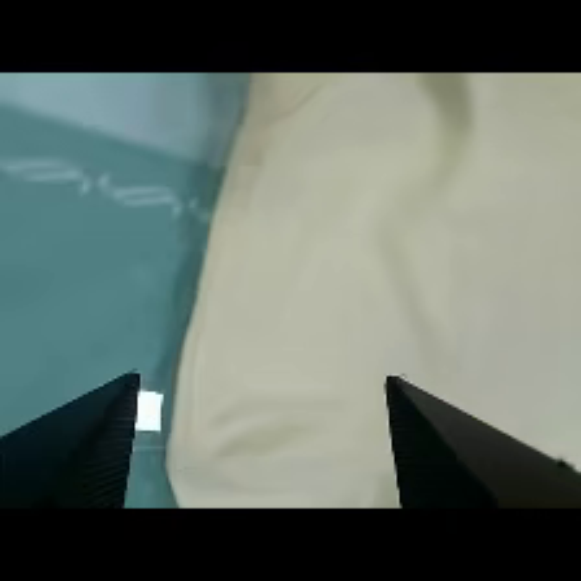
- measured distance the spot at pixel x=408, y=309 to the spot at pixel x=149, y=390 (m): 0.14
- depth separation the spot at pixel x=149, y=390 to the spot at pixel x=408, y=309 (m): 0.05
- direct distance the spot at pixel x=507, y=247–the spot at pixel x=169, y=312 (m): 0.20
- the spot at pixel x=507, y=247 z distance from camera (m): 0.35
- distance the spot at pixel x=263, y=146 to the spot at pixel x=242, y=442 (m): 0.15
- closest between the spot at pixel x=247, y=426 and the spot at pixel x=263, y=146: spot at pixel x=263, y=146
